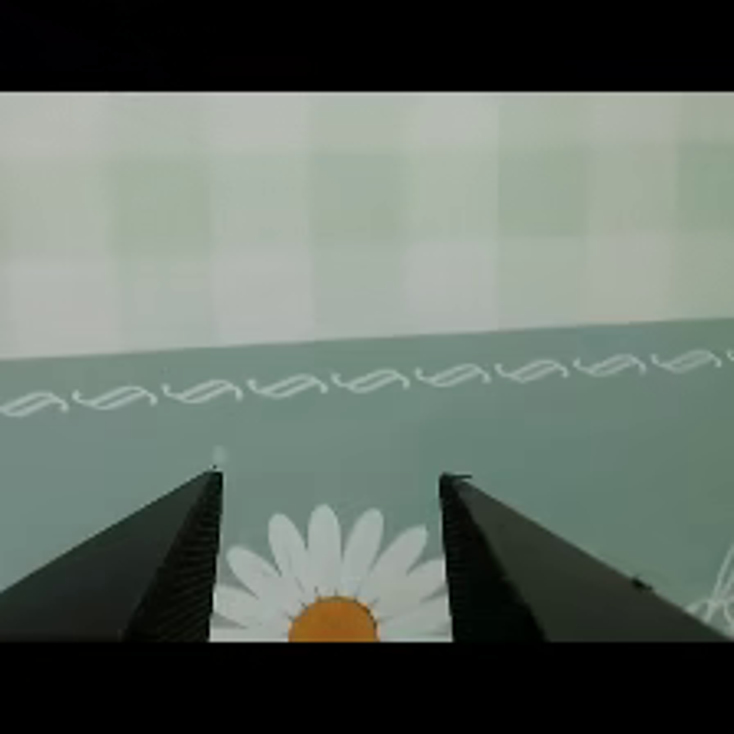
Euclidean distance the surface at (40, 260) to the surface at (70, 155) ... 4 centimetres
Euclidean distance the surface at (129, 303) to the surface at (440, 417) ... 14 centimetres
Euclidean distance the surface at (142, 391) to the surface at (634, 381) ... 21 centimetres
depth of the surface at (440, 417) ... 33 centimetres
